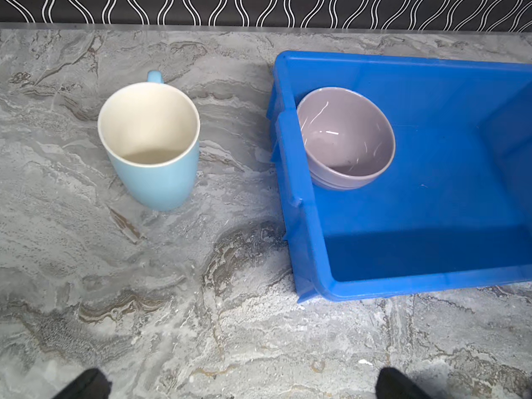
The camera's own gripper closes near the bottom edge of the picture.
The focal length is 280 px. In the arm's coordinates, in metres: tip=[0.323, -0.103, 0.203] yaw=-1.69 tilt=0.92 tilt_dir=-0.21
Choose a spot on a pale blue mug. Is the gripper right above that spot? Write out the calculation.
Pale blue mug: pixel (149, 122)
Going straight down, the gripper lands at: (214, 376)
Offset right in the picture ≈ -0.075 m
Offset up in the picture ≈ 0.211 m
Picture right, in the arm's axes = (cos(yaw), sin(yaw)) = (cos(-1.69), sin(-1.69)) = (-0.119, -0.993)
Picture up, in the arm's axes = (-sin(yaw), cos(yaw)) = (0.993, -0.119)
Move = offset right · picture right + offset up · picture up = -0.075 · (-0.119, -0.993) + 0.211 · (0.993, -0.119) = (0.218, 0.049) m
New position = tip + move = (0.323, -0.103) + (0.218, 0.049) = (0.541, -0.054) m
Distance to move = √(0.218² + 0.049²) = 0.223 m
Lined up (within 0.02 m)? 0.223 ≥ 0.02, so no
